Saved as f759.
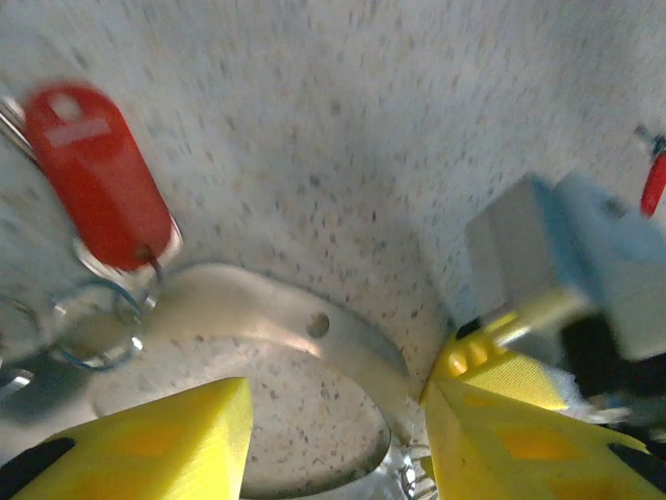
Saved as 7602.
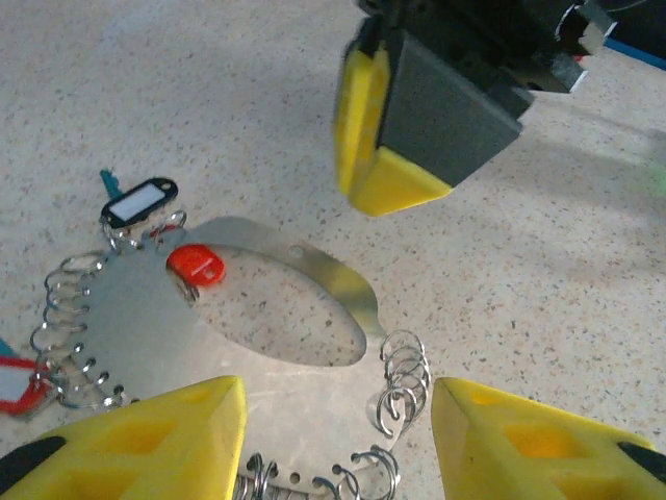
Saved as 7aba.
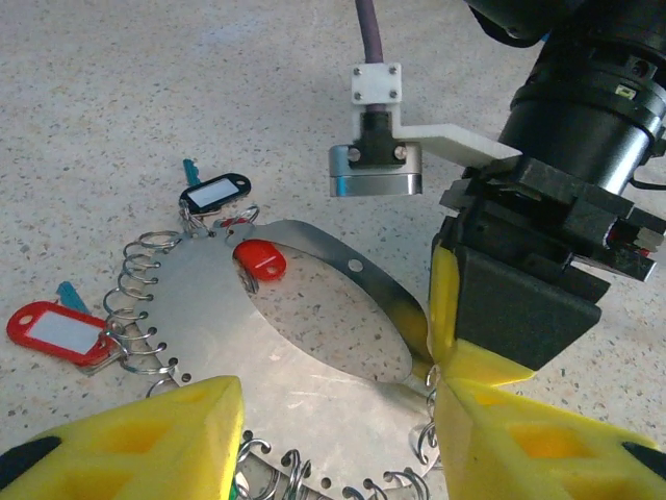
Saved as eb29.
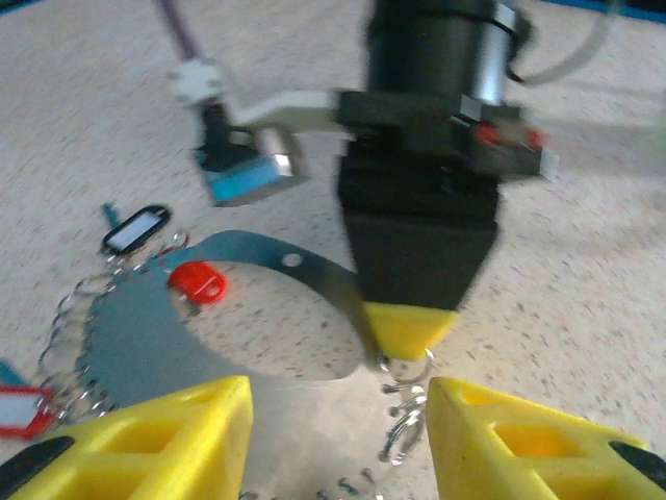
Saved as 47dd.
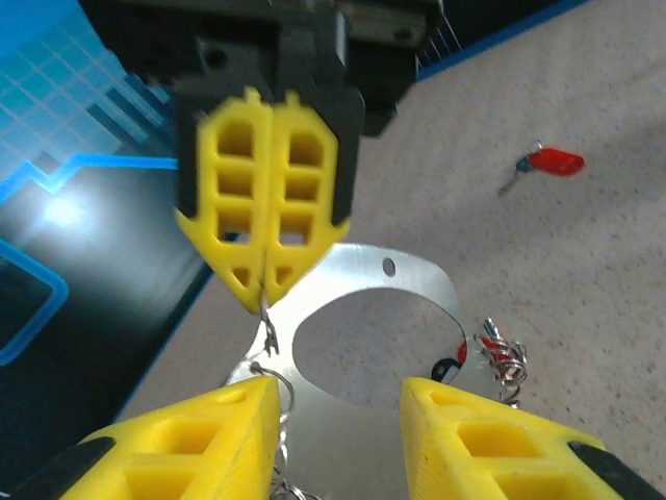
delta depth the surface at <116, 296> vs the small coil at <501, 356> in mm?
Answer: My estimate is 359 mm.
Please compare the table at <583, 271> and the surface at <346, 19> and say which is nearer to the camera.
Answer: The surface at <346, 19> is closest.
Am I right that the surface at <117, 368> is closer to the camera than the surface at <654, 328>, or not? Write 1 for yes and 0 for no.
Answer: 0
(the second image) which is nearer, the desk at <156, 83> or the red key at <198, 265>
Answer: The closer one is the red key.
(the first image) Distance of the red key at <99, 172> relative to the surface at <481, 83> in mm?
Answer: Around 158 mm.
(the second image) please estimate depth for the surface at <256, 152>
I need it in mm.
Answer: Looks like 289 mm.
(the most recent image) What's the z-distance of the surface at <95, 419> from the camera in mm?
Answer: Looks like 566 mm.
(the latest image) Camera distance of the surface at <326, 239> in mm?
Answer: Somewhere near 121 mm.
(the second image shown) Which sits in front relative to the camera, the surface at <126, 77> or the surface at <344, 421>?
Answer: I'd say the surface at <344, 421>.
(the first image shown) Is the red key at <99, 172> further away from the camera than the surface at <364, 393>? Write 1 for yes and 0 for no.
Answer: 0
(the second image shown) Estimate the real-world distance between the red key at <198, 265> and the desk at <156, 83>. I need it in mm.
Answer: Roughly 182 mm.
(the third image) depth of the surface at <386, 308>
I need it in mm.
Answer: Maybe 232 mm.
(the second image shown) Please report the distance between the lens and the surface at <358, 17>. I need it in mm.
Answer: The surface at <358, 17> sits about 446 mm away.
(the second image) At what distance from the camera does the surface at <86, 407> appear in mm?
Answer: The camera is 175 mm from the surface at <86, 407>.
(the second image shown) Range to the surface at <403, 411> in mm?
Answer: I'd say 197 mm.
